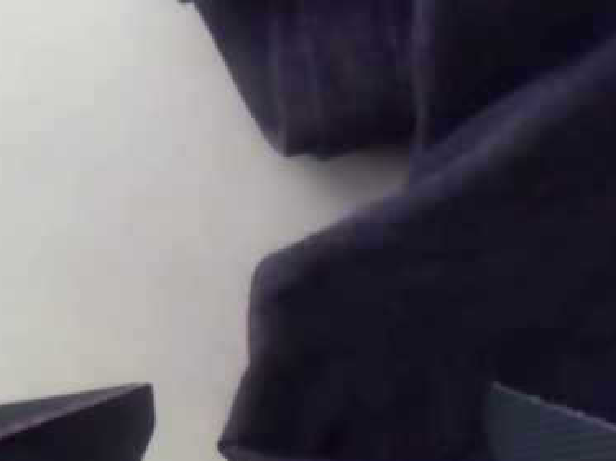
Pixel (413, 97): less than 8 cm from camera?
(a) Yes
(b) No
Answer: b
pixel (319, 271) further than 5 cm from cam
(a) Yes
(b) No
Answer: a
Distance from camera to pixel (613, 27): does it exceed 4.6 cm?
(a) No
(b) Yes
Answer: b
Is pixel (406, 76) further away from the camera than pixel (23, 335)?
(a) Yes
(b) No
Answer: b
